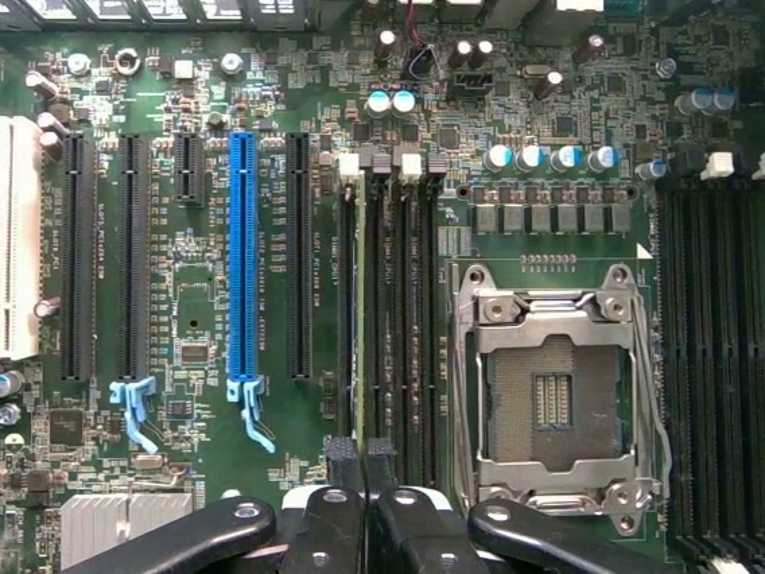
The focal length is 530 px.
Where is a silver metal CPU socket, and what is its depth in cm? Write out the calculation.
Position in the image: (555, 391)
Edge pixels: (451, 399), (656, 399)
Apparent size = 656 - 451 = 205 px
True size: about 7.9 cm
Depth = focal length * true size / apparent size = 530 * 7.9 / 205 = 20.4 cm
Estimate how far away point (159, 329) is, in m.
0.198
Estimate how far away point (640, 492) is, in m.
0.197
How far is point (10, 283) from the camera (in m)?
0.185
